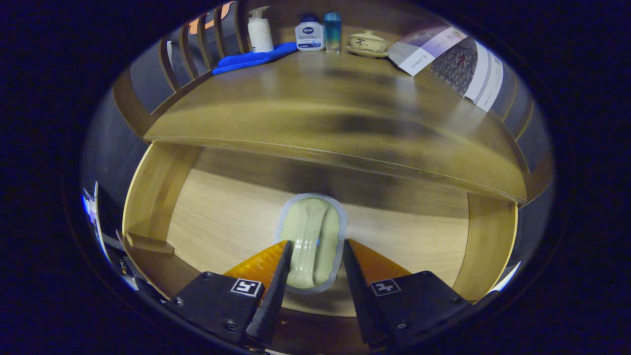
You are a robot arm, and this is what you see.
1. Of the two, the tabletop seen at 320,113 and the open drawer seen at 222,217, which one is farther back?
open drawer
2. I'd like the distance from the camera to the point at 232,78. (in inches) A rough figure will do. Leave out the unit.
6
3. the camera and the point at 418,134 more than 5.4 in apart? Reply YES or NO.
NO.
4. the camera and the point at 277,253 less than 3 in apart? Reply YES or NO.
NO.
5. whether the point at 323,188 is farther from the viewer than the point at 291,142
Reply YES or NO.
YES.
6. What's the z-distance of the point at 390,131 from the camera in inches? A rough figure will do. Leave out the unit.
4
